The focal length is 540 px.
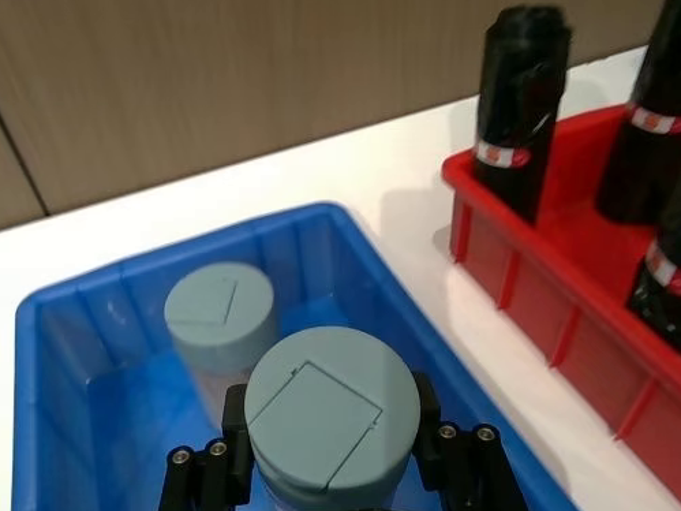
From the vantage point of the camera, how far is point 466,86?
54.2cm

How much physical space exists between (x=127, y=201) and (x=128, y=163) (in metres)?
0.032

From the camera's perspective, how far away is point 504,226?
0.291m

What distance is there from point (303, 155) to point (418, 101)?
13.3 cm

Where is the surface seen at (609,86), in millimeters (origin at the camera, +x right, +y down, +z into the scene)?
(274, -172, 553)

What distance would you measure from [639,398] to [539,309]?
0.223ft

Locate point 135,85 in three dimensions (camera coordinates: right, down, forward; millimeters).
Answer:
(-157, -130, 395)

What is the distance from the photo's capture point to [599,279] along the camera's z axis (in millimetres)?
346

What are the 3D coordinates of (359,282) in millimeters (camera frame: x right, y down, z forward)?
(10, 14, 285)

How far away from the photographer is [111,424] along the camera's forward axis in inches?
10.94

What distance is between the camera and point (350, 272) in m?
0.295

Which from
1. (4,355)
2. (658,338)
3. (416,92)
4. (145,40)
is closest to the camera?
(658,338)

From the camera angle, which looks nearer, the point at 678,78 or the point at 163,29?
the point at 678,78

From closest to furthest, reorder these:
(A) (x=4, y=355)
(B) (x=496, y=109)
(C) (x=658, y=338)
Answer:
(C) (x=658, y=338)
(B) (x=496, y=109)
(A) (x=4, y=355)

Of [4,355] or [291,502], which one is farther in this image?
[4,355]

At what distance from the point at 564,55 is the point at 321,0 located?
227 mm

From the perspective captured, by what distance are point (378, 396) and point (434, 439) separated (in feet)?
0.068

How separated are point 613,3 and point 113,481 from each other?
62.2 cm

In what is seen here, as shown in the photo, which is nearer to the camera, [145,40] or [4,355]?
[4,355]

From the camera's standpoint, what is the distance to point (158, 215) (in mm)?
423

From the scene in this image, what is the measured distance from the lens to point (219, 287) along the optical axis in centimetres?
23.6

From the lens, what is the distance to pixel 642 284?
24.1 cm

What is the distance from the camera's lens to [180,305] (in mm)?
229
